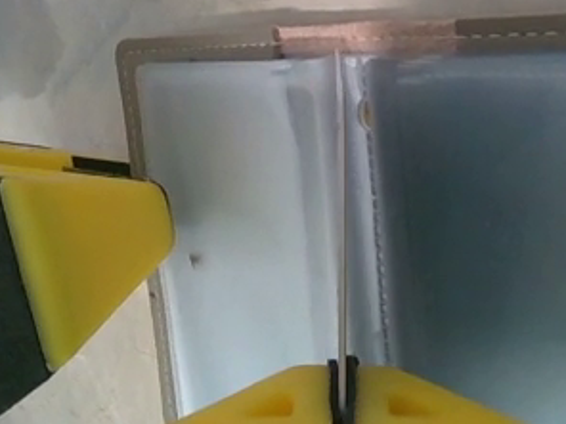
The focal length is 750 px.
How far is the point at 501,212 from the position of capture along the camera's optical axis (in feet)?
0.374

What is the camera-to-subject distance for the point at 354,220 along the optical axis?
0.135 m

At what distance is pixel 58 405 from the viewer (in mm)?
291

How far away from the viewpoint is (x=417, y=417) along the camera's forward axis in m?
0.077

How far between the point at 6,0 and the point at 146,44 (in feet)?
0.280

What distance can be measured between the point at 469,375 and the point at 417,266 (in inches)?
0.78

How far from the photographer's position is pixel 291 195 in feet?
0.490

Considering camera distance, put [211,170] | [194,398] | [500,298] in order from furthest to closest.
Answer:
[194,398] → [211,170] → [500,298]

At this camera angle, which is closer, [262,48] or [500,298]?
[500,298]

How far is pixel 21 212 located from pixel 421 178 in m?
0.069

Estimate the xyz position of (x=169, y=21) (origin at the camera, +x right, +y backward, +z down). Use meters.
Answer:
(-0.027, -0.177, -0.045)

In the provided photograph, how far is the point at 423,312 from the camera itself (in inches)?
5.14

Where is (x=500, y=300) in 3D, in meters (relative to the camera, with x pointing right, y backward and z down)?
(0.034, -0.118, 0.014)

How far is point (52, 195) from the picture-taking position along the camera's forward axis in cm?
13.7

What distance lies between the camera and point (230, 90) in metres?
0.157

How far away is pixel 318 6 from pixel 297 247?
0.156ft

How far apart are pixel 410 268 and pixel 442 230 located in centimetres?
1.1

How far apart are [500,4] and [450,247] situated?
0.040 m

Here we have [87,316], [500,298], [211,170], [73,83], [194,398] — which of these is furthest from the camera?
[73,83]

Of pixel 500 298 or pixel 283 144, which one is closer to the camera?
pixel 500 298

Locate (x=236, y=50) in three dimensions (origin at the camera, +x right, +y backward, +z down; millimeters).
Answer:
(-10, -158, -34)

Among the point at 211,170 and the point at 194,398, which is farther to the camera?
the point at 194,398

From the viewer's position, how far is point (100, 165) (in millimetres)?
193
